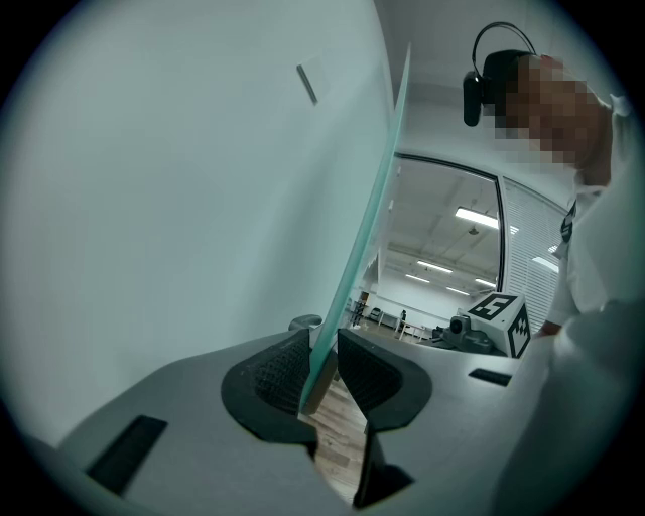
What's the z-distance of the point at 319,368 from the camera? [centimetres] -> 10.4 cm
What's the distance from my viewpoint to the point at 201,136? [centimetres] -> 10.3 cm
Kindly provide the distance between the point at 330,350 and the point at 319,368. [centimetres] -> 1.7 cm
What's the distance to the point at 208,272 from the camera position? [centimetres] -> 15.8 cm
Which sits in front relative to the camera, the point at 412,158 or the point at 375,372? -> the point at 375,372
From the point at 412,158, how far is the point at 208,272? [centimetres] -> 148.7 cm
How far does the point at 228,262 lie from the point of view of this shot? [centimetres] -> 18.0 cm
